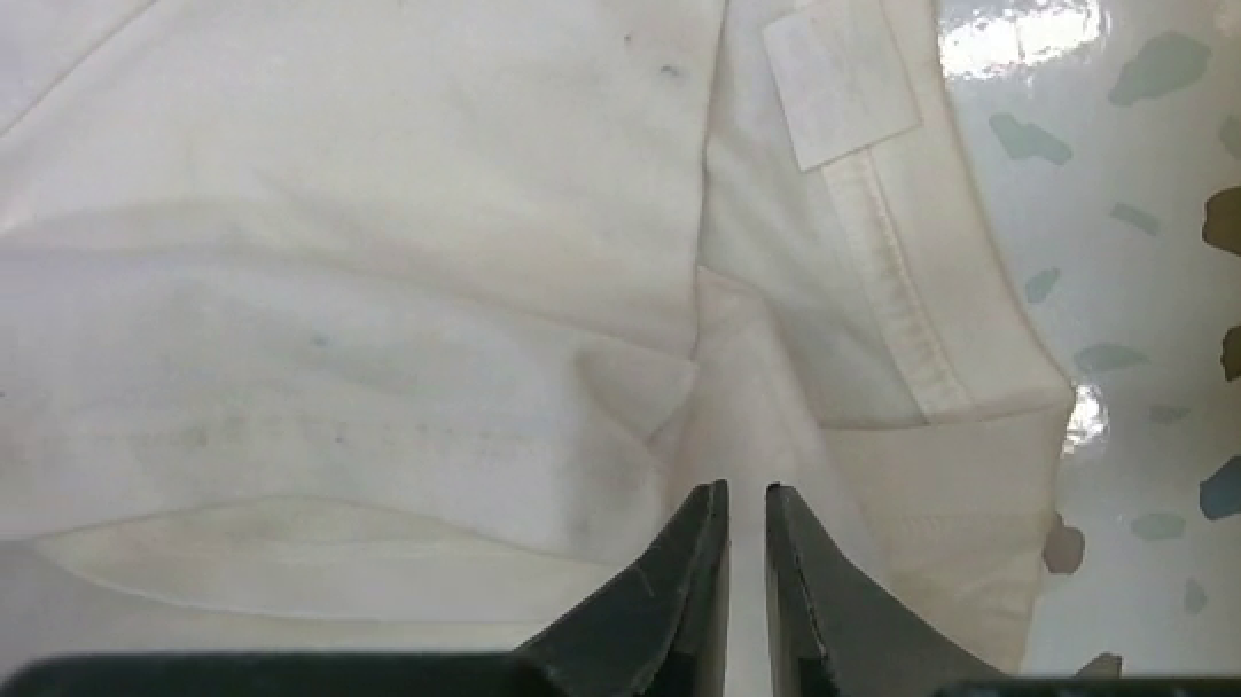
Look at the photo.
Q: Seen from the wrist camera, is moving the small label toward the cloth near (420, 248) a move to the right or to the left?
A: left
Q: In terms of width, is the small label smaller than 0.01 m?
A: No
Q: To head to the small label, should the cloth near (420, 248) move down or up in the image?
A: up
